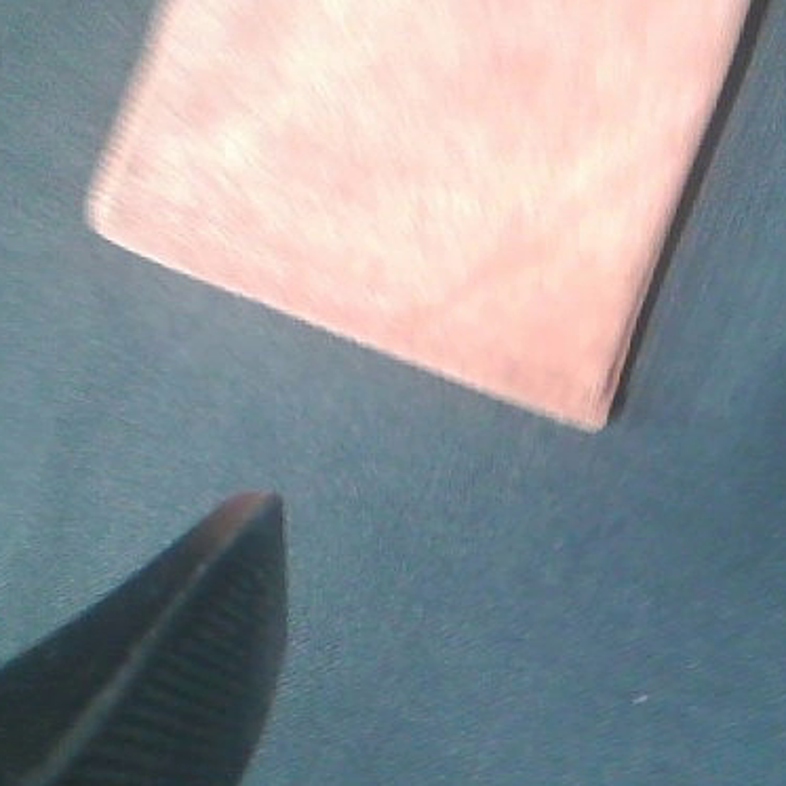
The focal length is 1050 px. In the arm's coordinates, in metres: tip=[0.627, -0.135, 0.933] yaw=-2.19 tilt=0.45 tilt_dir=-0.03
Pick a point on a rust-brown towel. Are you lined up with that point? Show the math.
Rust-brown towel: pixel (430, 76)
Going straight down, the gripper lands at: (698, 411)
Gap right in the picture ≈ -0.078 m
Gap up in the picture ≈ 0.098 m
Picture right, in the arm's axes = (cos(yaw), sin(yaw)) = (cos(-2.19), sin(-2.19)) = (-0.580, -0.814)
Picture up, in the arm's axes = (-sin(yaw), cos(yaw)) = (0.814, -0.580)
Move = gap right · picture right + gap up · picture up = -0.078 · (-0.580, -0.814) + 0.098 · (0.814, -0.580) = (0.125, 0.007) m
New position = tip + move = (0.627, -0.135) + (0.125, 0.007) = (0.752, -0.128) m
Length of the move = √(0.125² + 0.007²) = 0.125 m
Lined up (within 0.02 m)? 0.125 ≥ 0.02, so no
